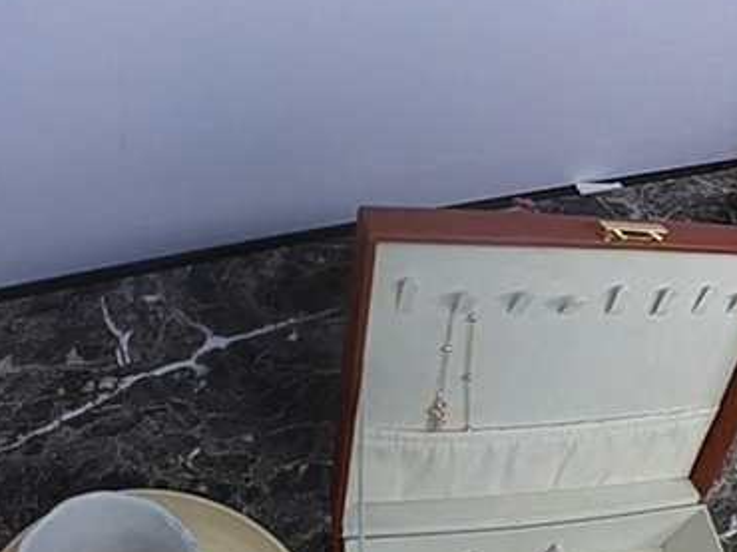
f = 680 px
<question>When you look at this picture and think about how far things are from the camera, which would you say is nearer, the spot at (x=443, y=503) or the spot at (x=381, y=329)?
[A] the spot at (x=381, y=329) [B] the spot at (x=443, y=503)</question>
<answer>[A] the spot at (x=381, y=329)</answer>
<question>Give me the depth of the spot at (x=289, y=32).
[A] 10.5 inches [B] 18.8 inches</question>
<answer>[B] 18.8 inches</answer>
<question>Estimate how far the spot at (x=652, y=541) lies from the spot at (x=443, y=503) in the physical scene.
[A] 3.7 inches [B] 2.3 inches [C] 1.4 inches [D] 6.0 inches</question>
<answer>[D] 6.0 inches</answer>
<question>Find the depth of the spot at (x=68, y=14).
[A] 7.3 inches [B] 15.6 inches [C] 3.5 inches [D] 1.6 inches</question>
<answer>[B] 15.6 inches</answer>
